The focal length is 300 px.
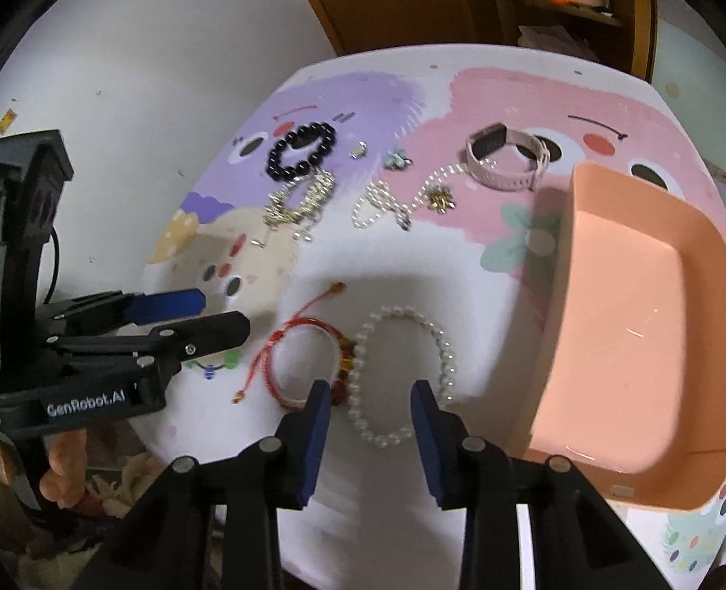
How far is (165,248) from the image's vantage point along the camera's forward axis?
0.321 meters

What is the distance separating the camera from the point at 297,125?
0.335m

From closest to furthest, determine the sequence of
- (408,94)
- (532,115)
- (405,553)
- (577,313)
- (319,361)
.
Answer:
(405,553)
(577,313)
(319,361)
(532,115)
(408,94)

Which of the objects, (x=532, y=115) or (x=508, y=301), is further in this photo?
(x=532, y=115)

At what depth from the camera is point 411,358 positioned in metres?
0.162

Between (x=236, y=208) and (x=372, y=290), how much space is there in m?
0.197

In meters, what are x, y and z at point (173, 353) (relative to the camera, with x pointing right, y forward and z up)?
(-0.082, 0.107, -0.024)

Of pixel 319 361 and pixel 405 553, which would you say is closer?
pixel 405 553

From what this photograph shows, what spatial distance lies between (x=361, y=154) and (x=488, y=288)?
176mm

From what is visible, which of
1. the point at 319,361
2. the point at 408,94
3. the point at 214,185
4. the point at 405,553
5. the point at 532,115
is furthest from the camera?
the point at 214,185

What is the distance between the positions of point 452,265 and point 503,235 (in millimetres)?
42

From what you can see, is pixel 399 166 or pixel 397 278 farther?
pixel 399 166

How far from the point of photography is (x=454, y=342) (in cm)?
15.8

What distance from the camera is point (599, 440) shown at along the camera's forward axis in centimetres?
10.3

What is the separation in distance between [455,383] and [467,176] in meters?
0.155

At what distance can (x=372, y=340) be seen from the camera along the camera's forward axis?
0.175 metres

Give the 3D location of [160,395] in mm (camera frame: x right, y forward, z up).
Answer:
(-75, 85, -35)

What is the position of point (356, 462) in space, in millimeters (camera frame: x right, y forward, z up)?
(-4, 145, -93)

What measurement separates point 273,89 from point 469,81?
102.8cm

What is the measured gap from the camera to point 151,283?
300 mm

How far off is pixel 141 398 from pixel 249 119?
49.0 centimetres

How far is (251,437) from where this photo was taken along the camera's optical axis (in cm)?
17.2

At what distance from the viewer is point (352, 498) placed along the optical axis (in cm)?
13.6
